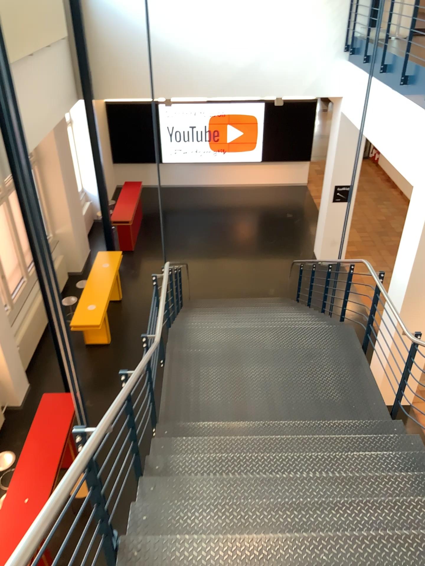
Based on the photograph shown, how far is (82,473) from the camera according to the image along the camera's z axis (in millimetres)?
1883

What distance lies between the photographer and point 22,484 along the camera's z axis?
1.55 m

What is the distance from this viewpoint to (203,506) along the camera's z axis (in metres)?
2.81

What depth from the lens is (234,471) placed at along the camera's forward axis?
10.8ft

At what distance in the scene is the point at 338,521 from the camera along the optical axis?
263 centimetres

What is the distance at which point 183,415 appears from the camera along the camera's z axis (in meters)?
4.27

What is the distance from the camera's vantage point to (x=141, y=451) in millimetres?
3426

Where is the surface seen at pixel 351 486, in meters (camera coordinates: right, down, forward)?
(0.90, 1.34, 3.02)

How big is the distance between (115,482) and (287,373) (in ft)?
8.98

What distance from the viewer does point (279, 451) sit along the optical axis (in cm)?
360

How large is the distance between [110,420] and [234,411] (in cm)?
254

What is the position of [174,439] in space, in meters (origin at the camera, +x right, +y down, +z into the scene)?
(-0.29, 1.31, 3.80)

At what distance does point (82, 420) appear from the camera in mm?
2059

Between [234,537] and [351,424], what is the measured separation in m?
1.95

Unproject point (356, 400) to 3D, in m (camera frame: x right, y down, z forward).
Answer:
(1.38, 1.18, 4.50)
